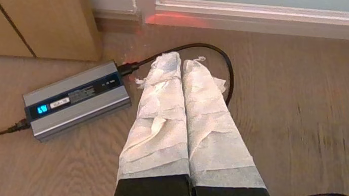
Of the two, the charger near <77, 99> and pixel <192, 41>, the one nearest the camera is the charger near <77, 99>.
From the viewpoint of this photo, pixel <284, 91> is 76.9 centimeters away.
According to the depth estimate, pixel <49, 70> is 75.8 centimeters from the camera.
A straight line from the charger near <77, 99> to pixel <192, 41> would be 31.2 centimeters long.
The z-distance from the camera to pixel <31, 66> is 76.0 centimeters.
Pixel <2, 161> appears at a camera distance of 67.6 centimeters.
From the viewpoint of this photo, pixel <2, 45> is 70.4 centimeters away.
